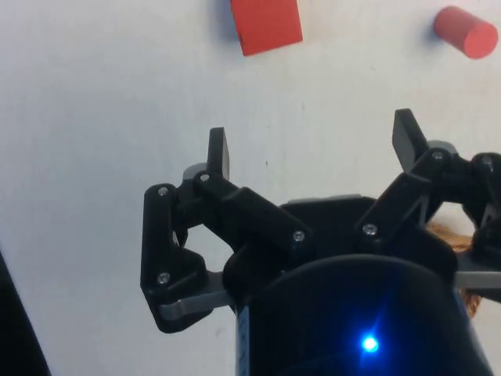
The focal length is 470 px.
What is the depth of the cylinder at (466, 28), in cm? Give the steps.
Real size ≈ 2.7 cm
Edges: (457, 48), (473, 16)
Size in pixels = √((473 - 457)² + (48 - 16)²) = 36 px
Distance = focal length × real size / size in pixels = 470 × 2.7 / 36 = 35.2 cm
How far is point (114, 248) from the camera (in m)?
0.523
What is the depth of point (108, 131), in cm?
45.1
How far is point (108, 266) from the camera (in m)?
0.536
